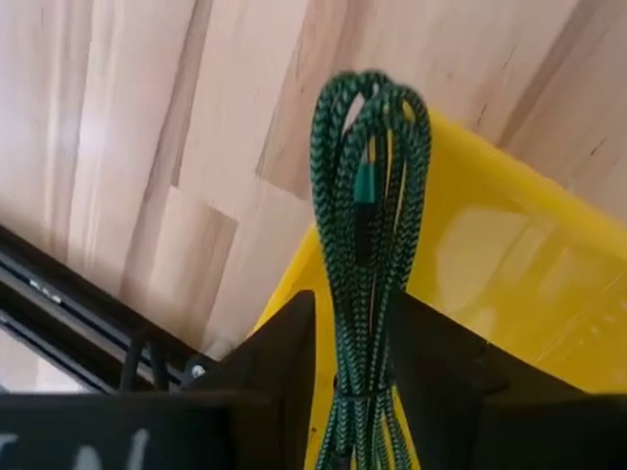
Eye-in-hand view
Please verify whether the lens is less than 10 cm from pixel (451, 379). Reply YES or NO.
YES.
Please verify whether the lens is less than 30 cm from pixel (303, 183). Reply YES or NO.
YES.
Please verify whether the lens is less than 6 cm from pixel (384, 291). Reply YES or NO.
NO.
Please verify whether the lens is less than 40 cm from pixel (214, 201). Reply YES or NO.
YES.
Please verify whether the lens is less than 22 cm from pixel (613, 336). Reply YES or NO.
YES.
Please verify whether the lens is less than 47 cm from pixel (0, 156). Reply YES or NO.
YES.
